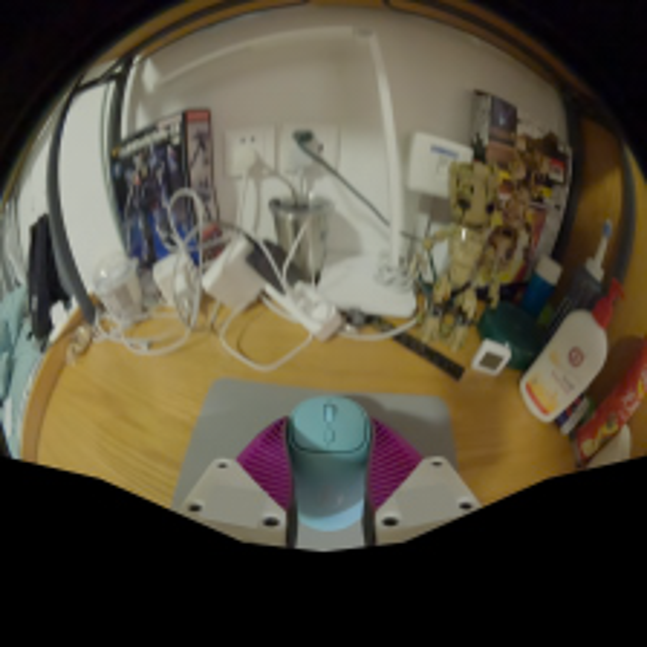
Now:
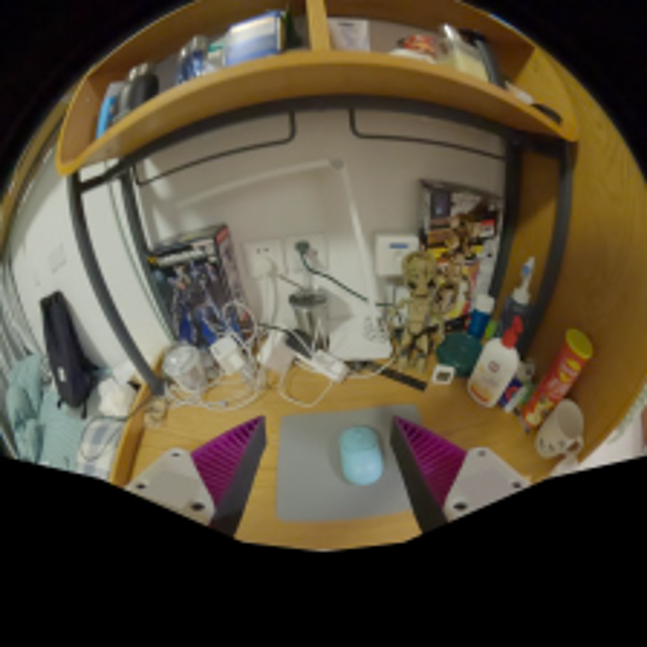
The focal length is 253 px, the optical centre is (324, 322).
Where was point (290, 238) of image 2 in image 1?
[287, 125]
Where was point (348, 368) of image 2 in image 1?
[341, 319]
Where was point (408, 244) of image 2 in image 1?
[458, 153]
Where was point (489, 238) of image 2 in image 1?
[559, 184]
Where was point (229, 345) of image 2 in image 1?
[177, 262]
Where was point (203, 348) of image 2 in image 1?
[153, 269]
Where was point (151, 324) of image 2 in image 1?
[112, 242]
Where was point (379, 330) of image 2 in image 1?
[400, 273]
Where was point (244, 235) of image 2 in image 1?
[228, 121]
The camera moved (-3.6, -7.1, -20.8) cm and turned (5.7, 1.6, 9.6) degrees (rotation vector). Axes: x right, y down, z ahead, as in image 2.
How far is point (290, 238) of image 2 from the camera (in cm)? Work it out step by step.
In image 1: (287, 125)
Lens distortion: too large to triangulate
Depth by eye ≈ 52.4 cm
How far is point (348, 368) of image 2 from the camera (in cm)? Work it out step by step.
In image 1: (341, 319)
Lens distortion: small
Without the rotation = (341, 319) rotated by (-5.7, -1.6, -9.6) degrees = (335, 342)
Disparity in y = 342 - 368 = -26 px
Pixels from centre = 342 - 322 = 20 px
Depth = (focal length · move down - pixels from centre · move ahead) / disparity = (253 · (-7.1) - 20 · (-20.8)) / (-26) = (-1796.3 - (-416)) / (-26) = -1380.3 / (-26) = 53.1 cm
